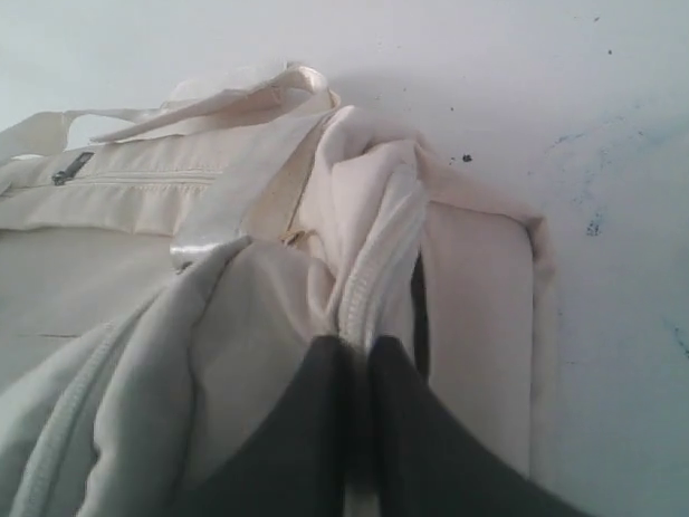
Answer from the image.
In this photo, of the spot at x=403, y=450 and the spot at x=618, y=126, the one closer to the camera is the spot at x=403, y=450.
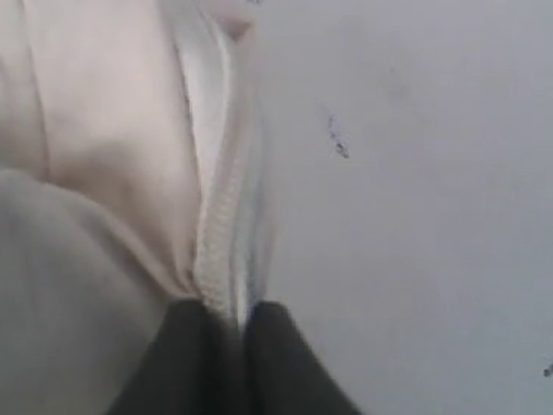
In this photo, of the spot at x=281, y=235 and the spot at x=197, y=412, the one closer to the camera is the spot at x=197, y=412.
